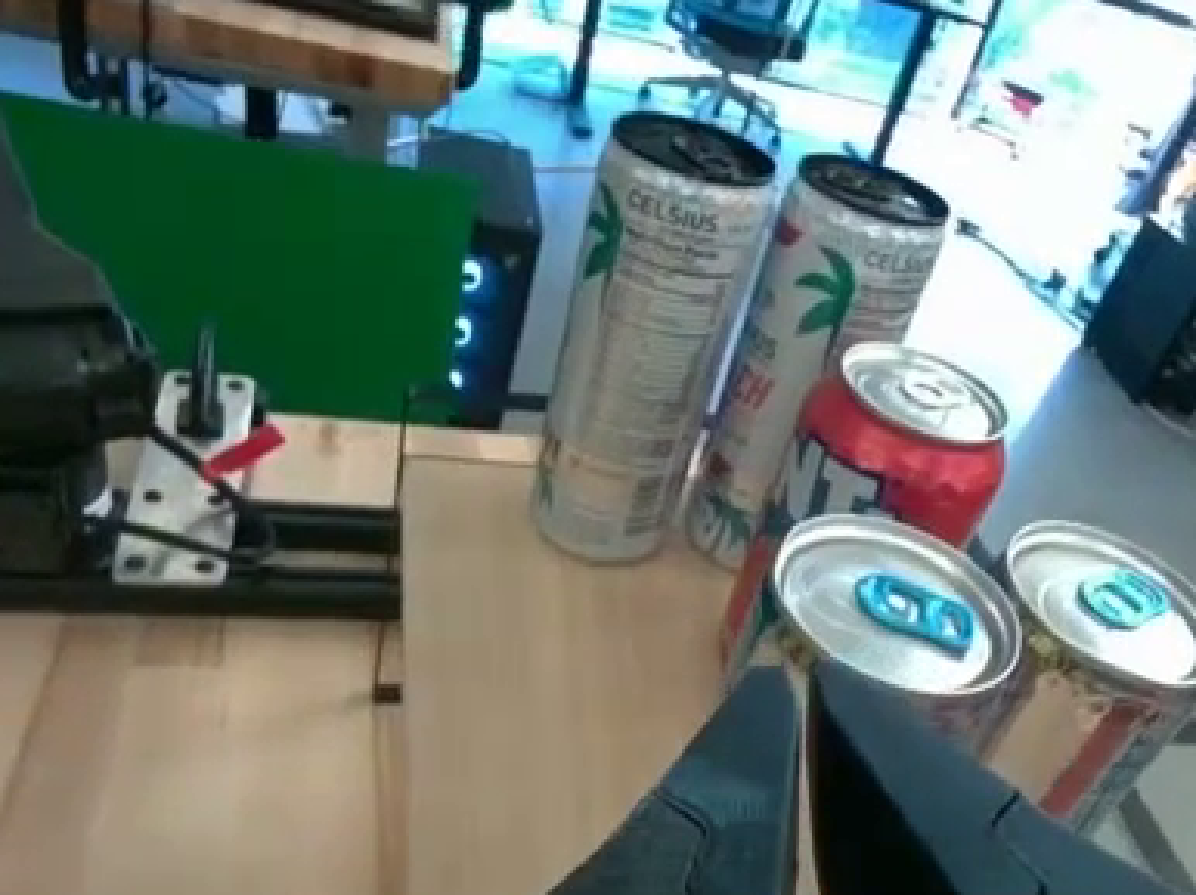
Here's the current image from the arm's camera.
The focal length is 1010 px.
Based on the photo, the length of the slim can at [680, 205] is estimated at 15.8 cm.
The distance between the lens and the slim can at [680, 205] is 30.3 cm.
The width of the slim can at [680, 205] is 5.1 cm.
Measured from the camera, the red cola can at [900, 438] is 28.6 cm away.
